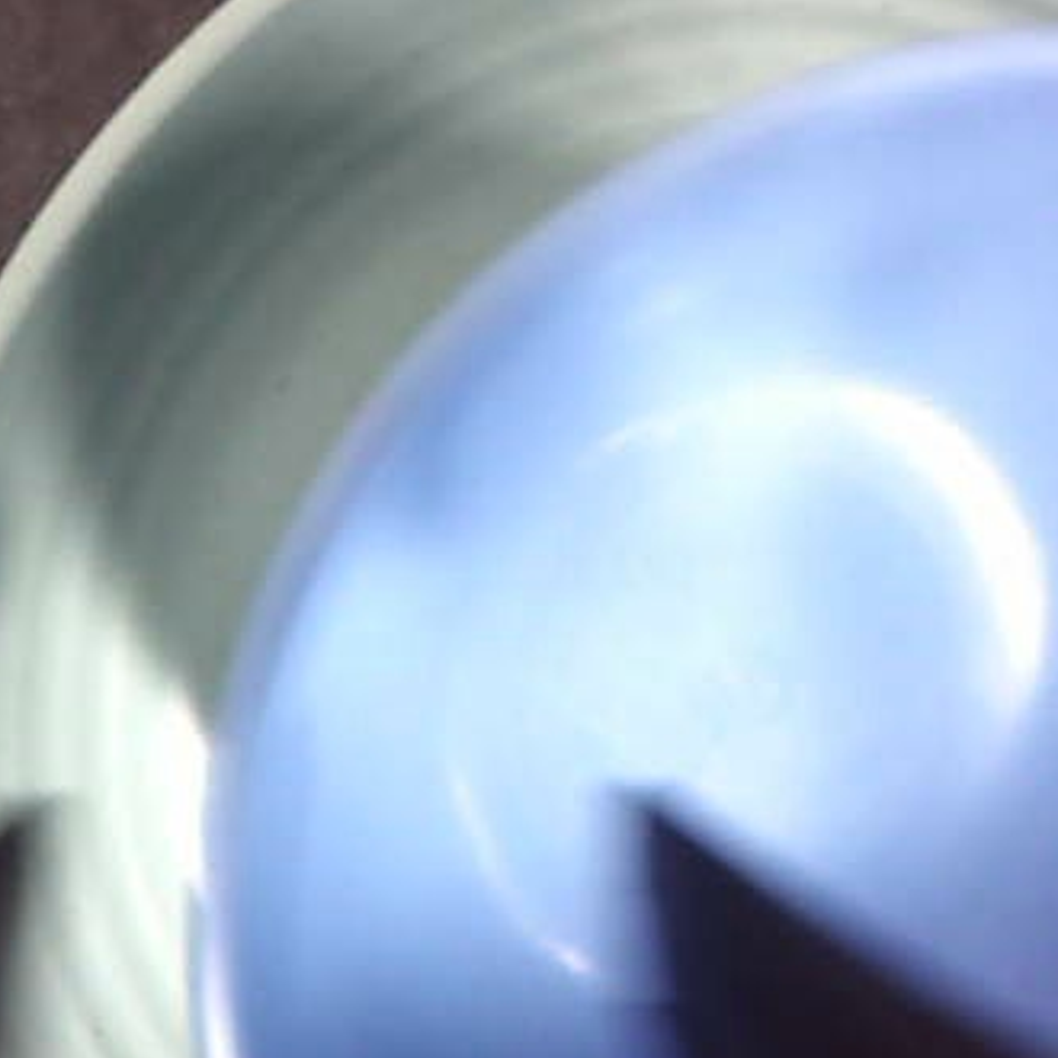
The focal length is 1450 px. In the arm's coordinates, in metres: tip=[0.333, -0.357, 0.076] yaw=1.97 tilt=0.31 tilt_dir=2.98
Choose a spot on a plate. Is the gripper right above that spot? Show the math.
Plate: at (94, 511)
Going straight down, the gripper lands at: (317, 760)
Error right in the image ≈ -0.021 m
Error up in the image ≈ 0.024 m
Image right, in the arm's axes = (cos(yaw), sin(yaw)) = (cos(1.97), sin(1.97)) = (-0.389, 0.921)
Image up, in the arm's axes = (-sin(yaw), cos(yaw)) = (-0.921, -0.389)
Move = error right × image right + error up × image up = -0.021 × (-0.389, 0.921) + 0.024 × (-0.921, -0.389) = (-0.014, -0.029) m
Target = tip + move = (0.333, -0.357) + (-0.014, -0.029) = (0.319, -0.386) m
Distance to move = √((-0.014)² + (-0.029)²) = 0.032 m
Lined up (within 0.02 m)? 0.032 ≥ 0.02, so no
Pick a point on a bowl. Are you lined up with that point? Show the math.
Bowl: at (796, 674)
Going straight down, the gripper lands at: (317, 760)
Error right in the image ≈ 0.062 m
Error up in the image ≈ 0.001 m
Image right, in the arm's axes = (cos(yaw), sin(yaw)) = (cos(1.97), sin(1.97)) = (-0.389, 0.921)
Image up, in the arm's axes = (-sin(yaw), cos(yaw)) = (-0.921, -0.389)
Move = error right × image right + error up × image up = 0.062 × (-0.389, 0.921) + 0.001 × (-0.921, -0.389) = (-0.025, 0.057) m
Target = tip + move = (0.333, -0.357) + (-0.025, 0.057) = (0.308, -0.300) m
Distance to move = √((-0.025)² + 0.057²) = 0.062 m
Lined up (within 0.02 m)? 0.062 ≥ 0.02, so no
